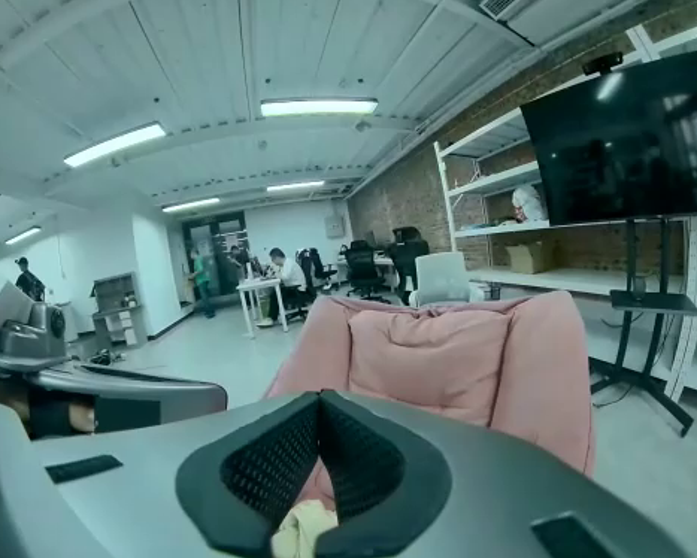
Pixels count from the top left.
which is deeper pixel (485, 399) or pixel (329, 187)
1) pixel (485, 399) 2) pixel (329, 187)
Answer: 2)
which is deeper pixel (466, 248) or pixel (173, 299)
1) pixel (173, 299) 2) pixel (466, 248)
Answer: 1)
How far off is pixel (169, 284) from whoever took this picture?
1) 3.98m 2) 8.17m 3) 1.93m
Answer: 1)
